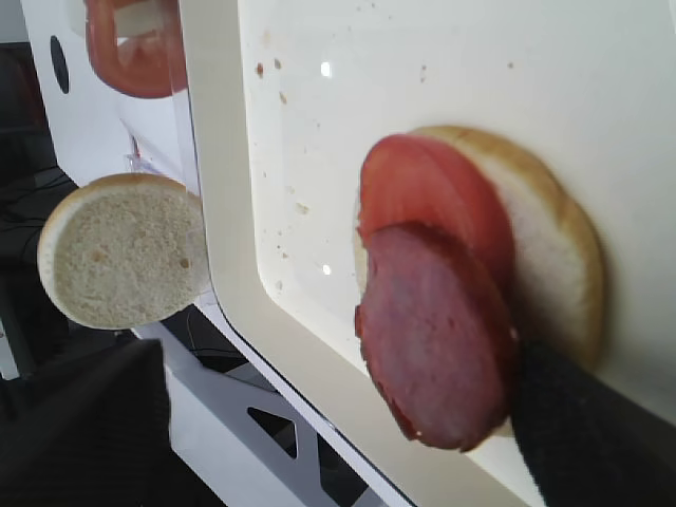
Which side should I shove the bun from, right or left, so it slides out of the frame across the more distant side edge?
Right

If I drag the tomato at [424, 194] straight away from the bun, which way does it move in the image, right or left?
Left

